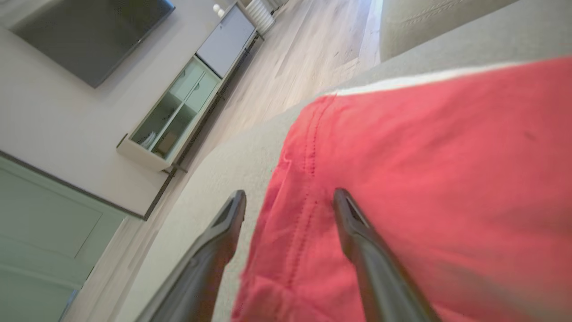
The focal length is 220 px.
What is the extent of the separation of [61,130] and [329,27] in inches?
79.87

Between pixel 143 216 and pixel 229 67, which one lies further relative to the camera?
pixel 229 67

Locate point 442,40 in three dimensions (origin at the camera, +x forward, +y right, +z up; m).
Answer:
(0.192, 0.141, 0.125)

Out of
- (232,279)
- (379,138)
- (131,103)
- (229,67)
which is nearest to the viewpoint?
(379,138)

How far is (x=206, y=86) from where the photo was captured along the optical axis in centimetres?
202.7

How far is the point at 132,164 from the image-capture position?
5.981 ft

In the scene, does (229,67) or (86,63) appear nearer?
(86,63)

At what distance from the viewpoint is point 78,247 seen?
216.7 centimetres

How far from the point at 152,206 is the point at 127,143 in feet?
1.926

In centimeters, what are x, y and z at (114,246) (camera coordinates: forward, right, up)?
(218.8, -175.1, -69.3)

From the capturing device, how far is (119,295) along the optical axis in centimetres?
142.5

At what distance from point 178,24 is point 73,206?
7.057 feet

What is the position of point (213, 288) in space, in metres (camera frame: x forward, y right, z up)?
(0.071, -0.024, -0.036)

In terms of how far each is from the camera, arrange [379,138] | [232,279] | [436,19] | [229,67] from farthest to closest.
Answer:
[229,67], [436,19], [232,279], [379,138]

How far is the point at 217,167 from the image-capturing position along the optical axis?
15.09 inches

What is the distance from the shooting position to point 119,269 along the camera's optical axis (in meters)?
1.709

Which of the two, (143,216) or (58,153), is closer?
(58,153)

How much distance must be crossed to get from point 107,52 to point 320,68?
68.87 inches

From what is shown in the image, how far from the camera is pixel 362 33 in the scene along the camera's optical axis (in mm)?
1089

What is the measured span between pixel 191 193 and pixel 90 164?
5.934 ft

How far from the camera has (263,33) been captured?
2807 millimetres

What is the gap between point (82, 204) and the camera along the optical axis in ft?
7.303

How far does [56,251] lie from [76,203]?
487 millimetres
